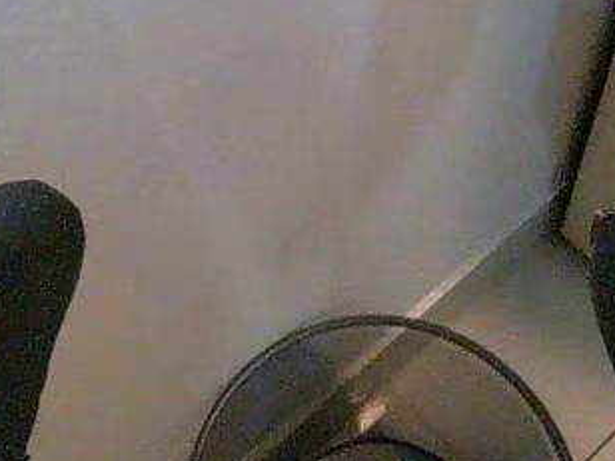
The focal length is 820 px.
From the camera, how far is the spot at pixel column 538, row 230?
0.901 meters

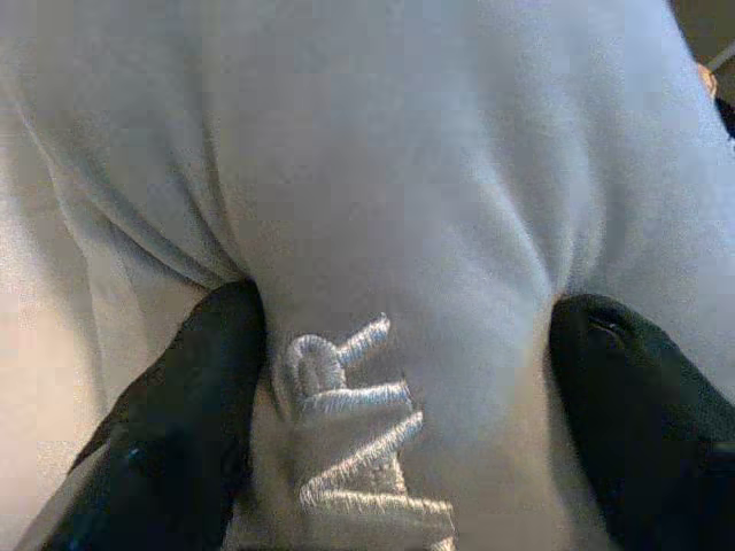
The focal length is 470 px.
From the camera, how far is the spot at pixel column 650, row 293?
0.091 meters

